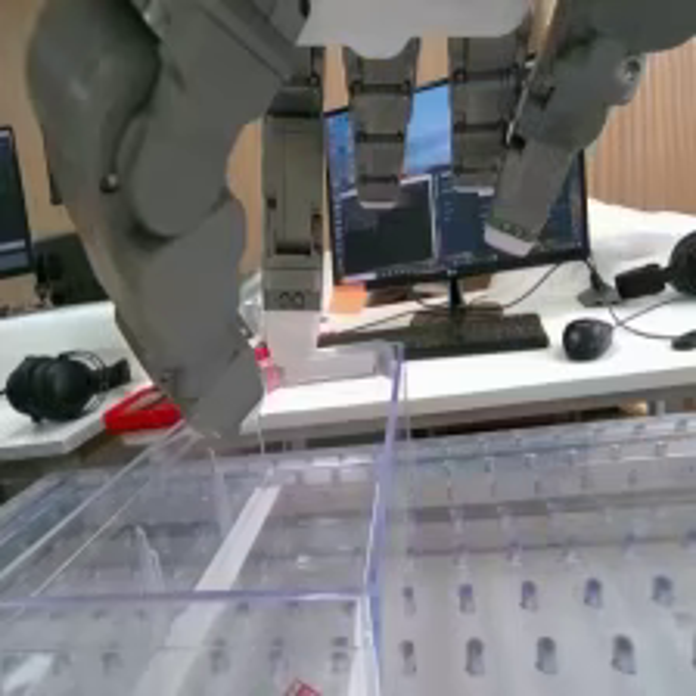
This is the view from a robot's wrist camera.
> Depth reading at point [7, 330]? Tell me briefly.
Close to 95.8 cm.
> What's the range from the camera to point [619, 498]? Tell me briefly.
About 22.6 cm from the camera.
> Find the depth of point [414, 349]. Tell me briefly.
I'd estimate 75.9 cm.
